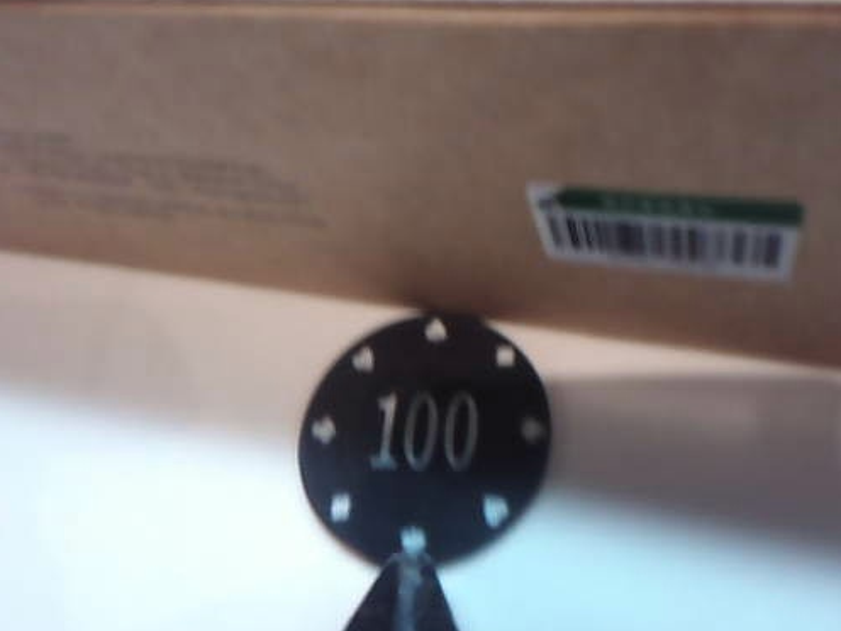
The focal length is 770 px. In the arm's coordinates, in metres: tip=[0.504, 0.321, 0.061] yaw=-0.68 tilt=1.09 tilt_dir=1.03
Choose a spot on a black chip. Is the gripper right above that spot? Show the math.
Black chip: pixel (424, 441)
Where the gripper would land: (441, 582)
Error right in the picture ~ -0.003 m
Error up in the picture ~ 0.020 m
Picture right, in the arm's axes = (cos(yaw), sin(yaw)) = (cos(-0.68), sin(-0.68)) = (0.778, -0.629)
Picture up, in the arm's axes = (-sin(yaw), cos(yaw)) = (0.629, 0.778)
Move = error right * picture right + error up * picture up = -0.003 * (0.778, -0.629) + 0.020 * (0.629, 0.778) = (0.010, 0.017) m
Goal = tip + move = (0.504, 0.321) + (0.010, 0.017) = (0.514, 0.338) m
Distance to move = sqrt(0.010**2 + 0.017**2) = 0.01972 m
Lined up (within 0.02 m)? 0.01972 < 0.02, so yes
